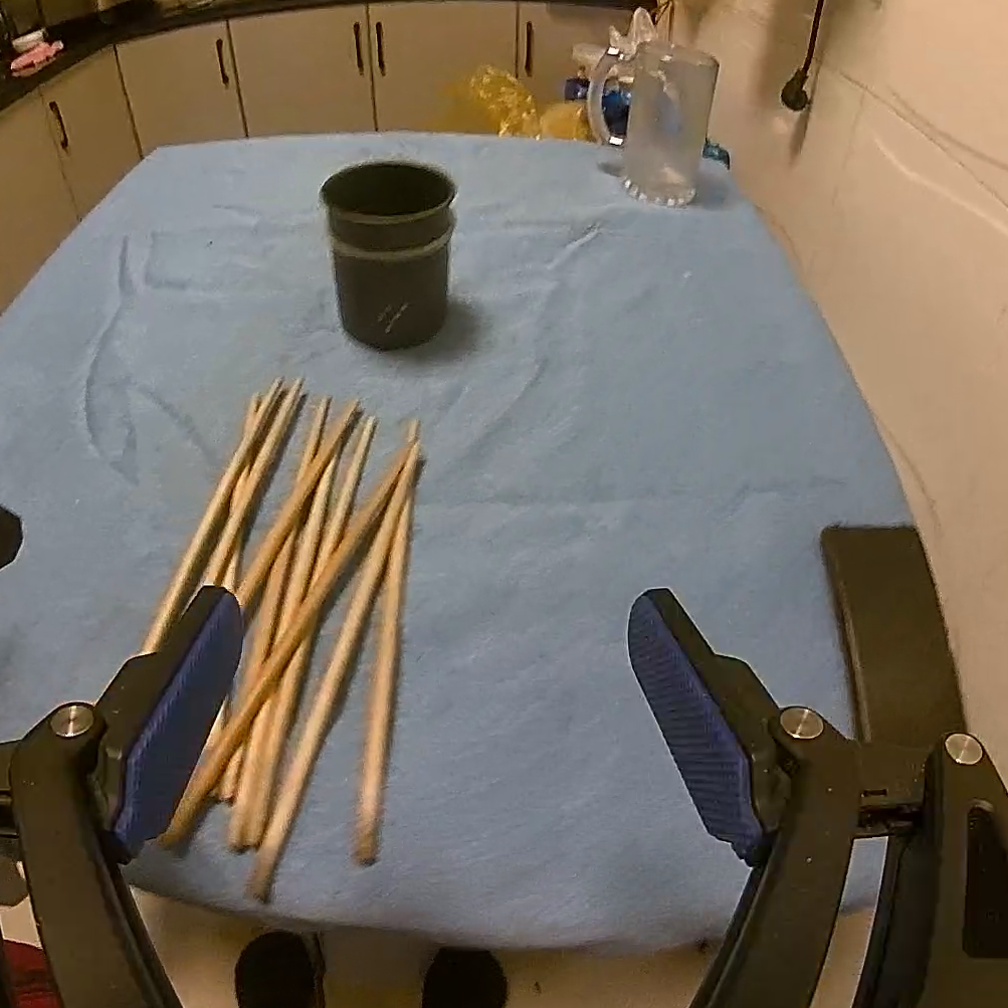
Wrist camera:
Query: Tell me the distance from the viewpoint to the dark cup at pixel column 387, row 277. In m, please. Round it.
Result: It's 0.43 m away.
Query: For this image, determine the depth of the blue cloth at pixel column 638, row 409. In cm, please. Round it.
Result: 41 cm, roughly.
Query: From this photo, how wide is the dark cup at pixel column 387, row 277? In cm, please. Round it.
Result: I'd put it at 8 cm.
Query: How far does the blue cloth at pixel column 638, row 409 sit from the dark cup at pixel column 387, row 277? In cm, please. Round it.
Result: Close to 20 cm.
